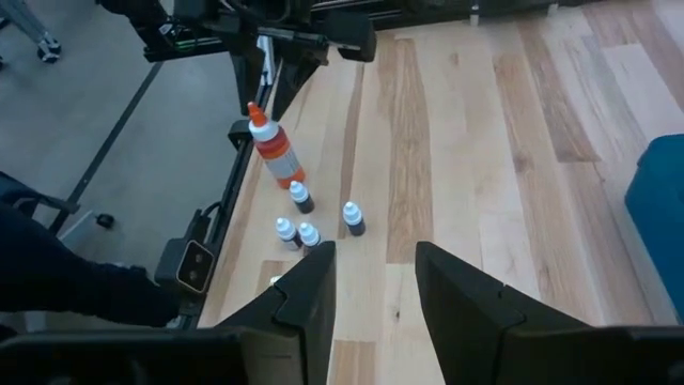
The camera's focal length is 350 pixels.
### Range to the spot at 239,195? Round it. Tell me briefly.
0.43 m from the camera.

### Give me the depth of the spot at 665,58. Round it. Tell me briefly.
Roughly 0.41 m from the viewpoint.

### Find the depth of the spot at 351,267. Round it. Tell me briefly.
It's about 0.35 m away.

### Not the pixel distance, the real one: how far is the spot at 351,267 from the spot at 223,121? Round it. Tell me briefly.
Just about 1.71 m.

